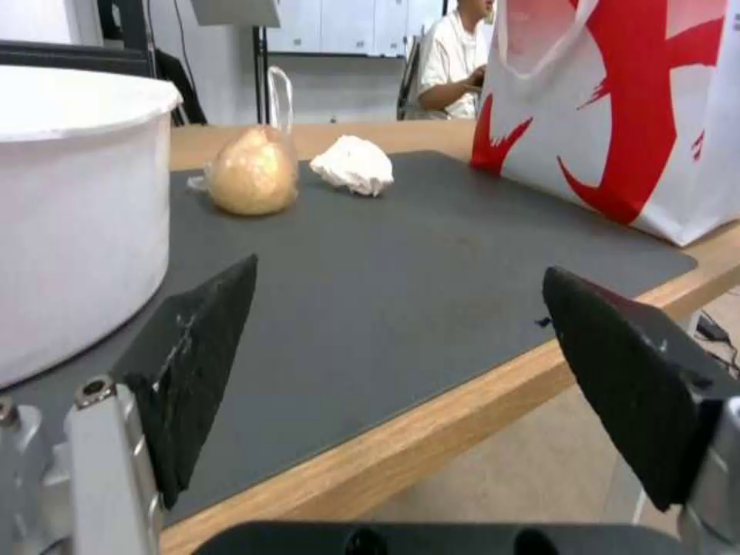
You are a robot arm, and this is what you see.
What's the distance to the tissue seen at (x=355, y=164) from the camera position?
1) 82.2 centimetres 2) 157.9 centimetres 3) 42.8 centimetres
3)
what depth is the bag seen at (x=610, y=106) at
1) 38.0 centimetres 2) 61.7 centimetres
1)
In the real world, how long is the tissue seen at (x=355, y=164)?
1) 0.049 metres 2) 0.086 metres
2)
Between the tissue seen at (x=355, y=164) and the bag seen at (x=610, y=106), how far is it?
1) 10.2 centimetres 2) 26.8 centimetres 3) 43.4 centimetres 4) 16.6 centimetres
2)
